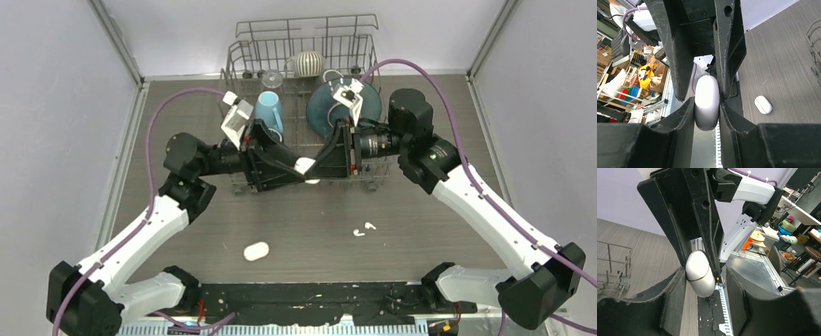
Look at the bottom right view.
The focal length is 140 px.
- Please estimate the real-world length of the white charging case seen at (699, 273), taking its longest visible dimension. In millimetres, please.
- ~51 millimetres
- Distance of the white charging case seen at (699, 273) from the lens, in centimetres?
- ~13.2 centimetres
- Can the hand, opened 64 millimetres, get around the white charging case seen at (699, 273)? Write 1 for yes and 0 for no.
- 1
